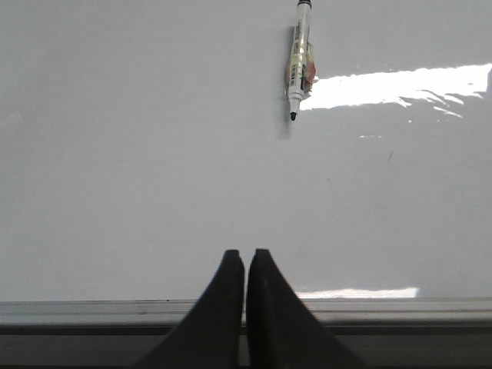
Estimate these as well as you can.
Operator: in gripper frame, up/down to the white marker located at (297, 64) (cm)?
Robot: 3.7 centimeters up
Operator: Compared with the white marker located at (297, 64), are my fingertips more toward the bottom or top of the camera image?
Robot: bottom
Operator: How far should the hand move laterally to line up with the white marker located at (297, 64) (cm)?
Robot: 5.5 centimeters right
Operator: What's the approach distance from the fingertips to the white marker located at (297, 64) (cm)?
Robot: 28.5 centimeters
